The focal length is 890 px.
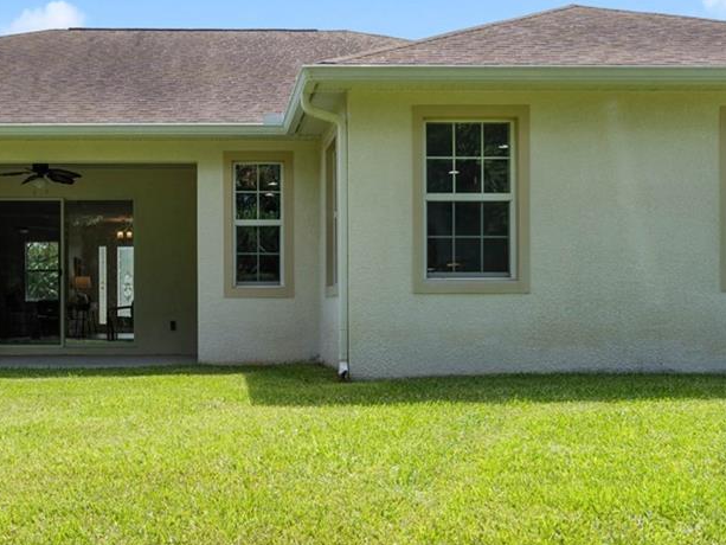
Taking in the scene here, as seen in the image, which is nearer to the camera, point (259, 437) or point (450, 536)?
point (450, 536)

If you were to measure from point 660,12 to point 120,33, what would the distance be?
891cm

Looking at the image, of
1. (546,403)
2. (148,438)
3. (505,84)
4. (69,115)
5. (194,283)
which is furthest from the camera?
(194,283)

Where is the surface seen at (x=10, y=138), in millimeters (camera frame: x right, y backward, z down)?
(-4372, -10484, -1663)

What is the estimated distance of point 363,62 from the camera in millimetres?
8481

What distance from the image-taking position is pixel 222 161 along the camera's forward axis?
10881 millimetres

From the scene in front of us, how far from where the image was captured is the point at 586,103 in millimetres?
9297

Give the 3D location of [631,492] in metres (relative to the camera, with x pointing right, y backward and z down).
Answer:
(1.23, -4.33, 1.03)

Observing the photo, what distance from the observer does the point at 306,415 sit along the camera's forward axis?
647 cm

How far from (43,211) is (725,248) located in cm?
948

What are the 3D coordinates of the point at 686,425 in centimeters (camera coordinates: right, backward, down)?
(205, -606, 100)

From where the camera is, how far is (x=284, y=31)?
16206 mm

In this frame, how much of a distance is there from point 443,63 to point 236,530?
5907mm

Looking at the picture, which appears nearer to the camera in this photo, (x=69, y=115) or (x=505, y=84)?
(x=505, y=84)

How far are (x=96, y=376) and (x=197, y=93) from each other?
4.51 metres

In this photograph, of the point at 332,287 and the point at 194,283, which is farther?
the point at 194,283

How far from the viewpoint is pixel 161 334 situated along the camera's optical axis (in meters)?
13.6

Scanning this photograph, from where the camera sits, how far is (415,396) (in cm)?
745

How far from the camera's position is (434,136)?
30.1 feet

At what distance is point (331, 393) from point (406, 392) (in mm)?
652

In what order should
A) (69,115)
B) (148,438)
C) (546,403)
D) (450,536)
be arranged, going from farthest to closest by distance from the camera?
(69,115), (546,403), (148,438), (450,536)

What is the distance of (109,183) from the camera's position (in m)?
13.4

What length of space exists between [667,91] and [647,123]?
1.16 ft
